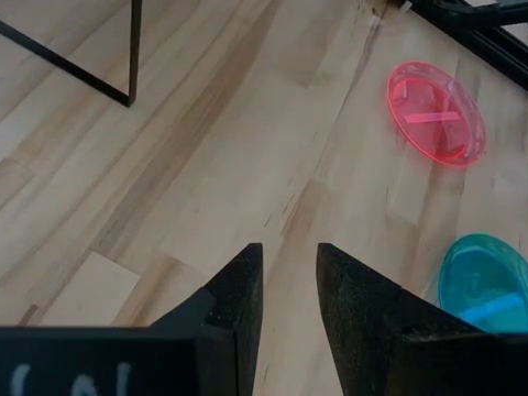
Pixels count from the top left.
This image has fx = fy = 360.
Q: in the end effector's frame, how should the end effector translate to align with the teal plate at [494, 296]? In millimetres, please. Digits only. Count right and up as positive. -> +248, -179
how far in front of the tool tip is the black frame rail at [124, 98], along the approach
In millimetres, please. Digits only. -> 245
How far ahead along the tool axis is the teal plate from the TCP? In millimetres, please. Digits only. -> 240
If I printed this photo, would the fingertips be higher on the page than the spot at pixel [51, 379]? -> yes
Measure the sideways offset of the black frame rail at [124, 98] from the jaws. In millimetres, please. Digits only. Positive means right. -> -139
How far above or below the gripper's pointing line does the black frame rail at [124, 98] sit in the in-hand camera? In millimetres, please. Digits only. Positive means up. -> +33
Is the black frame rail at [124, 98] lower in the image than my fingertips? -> no
